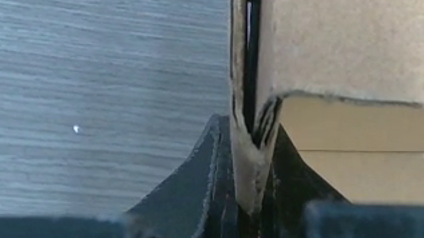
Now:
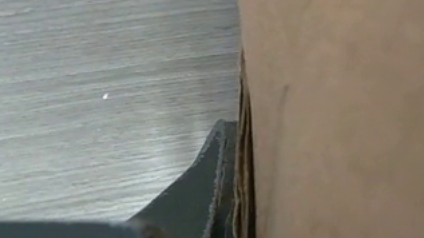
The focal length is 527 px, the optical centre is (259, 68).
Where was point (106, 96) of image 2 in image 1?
out of view
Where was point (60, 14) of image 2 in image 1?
out of view
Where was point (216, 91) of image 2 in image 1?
out of view
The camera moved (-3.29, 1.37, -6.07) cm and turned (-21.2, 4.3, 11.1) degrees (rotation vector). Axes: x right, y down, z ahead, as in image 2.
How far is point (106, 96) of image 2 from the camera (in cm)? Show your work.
In image 1: out of view, so can't triangulate
Depth by eye ≈ 28.9 cm
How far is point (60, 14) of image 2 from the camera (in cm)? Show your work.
In image 1: out of view, so can't triangulate
Depth by eye ≈ 28.4 cm
